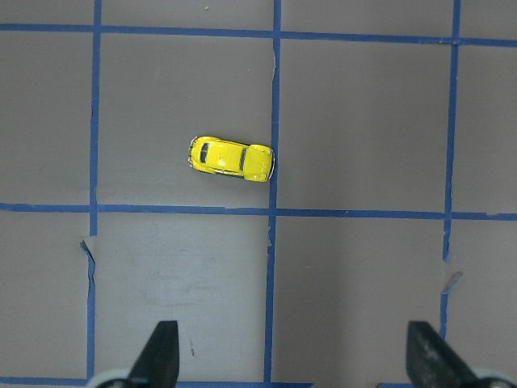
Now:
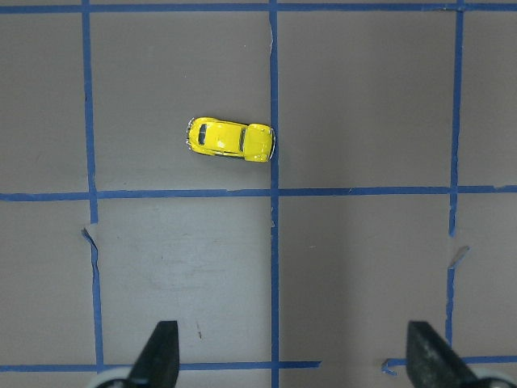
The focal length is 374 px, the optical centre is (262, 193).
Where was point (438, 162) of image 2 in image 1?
[432, 188]
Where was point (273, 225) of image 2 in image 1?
[270, 244]
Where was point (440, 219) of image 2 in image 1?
[434, 244]
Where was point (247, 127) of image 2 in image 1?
[248, 147]
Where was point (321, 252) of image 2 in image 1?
[316, 273]
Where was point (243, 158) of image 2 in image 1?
[243, 177]
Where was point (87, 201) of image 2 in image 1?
[87, 214]
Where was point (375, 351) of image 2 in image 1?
[367, 374]
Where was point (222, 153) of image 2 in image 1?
[223, 171]
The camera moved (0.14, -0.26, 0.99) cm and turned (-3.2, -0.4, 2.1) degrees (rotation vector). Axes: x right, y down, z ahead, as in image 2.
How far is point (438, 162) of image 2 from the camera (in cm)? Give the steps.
Same point in image 1: (432, 188)
Lens distortion: small
Without the rotation = (432, 188) rotated by (3.2, 0.4, -2.1) degrees = (435, 161)
Parallax in x = 435 − 438 = -3 px, too small to triangulate
Depth ≈ 50.0 cm
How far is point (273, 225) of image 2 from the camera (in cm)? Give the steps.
Same point in image 1: (270, 244)
Lens distortion: small
Without the rotation = (270, 244) rotated by (3.2, 0.4, -2.1) degrees = (274, 223)
Parallax in y = 223 − 225 = -2 px, too small to triangulate
Depth ≈ 50.3 cm
